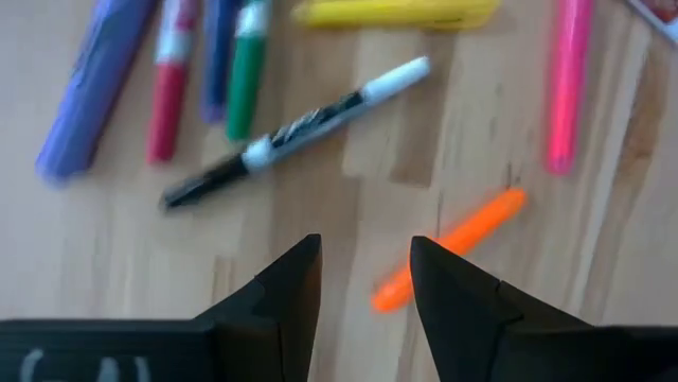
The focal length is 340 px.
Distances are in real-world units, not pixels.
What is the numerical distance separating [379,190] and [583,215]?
102 millimetres

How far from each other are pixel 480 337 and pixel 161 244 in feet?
0.51

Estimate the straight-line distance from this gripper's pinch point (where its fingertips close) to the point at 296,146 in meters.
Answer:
0.07

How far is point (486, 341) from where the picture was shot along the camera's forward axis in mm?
64

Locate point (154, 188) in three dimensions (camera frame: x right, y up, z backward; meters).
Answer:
(-0.090, 0.003, -0.164)

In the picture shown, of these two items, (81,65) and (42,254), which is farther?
(42,254)

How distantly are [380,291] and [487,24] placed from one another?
13.5cm

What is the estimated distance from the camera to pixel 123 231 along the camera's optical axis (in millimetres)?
167

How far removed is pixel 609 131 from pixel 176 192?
0.21m

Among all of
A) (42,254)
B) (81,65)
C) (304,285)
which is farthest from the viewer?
(42,254)

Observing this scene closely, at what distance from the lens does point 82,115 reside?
147 mm

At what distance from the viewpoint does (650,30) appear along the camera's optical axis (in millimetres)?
157

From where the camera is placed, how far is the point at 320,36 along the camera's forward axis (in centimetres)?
15.6

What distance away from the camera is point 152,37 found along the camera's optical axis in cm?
15.4

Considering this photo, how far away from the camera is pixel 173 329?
1.34 inches

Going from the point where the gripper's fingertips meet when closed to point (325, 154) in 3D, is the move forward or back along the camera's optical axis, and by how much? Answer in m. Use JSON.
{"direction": "forward", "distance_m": 0.053}

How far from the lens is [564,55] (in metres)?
0.15

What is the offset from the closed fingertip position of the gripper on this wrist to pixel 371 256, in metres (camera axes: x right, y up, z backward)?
(0.005, -0.011, -0.060)

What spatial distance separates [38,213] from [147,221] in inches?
2.09

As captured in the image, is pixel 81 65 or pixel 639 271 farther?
pixel 639 271

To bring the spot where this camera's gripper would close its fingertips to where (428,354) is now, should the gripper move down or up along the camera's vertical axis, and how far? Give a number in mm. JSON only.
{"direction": "down", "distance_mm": 64}

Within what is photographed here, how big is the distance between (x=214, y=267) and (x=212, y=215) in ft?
0.09

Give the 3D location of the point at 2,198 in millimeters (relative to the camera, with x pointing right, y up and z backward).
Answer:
(-163, -2, -164)

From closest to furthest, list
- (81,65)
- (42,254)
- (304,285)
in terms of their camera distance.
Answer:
(304,285), (81,65), (42,254)

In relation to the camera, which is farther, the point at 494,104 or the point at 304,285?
the point at 494,104

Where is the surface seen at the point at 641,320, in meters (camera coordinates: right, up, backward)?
(0.155, -0.065, -0.176)

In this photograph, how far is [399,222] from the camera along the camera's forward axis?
16.8cm
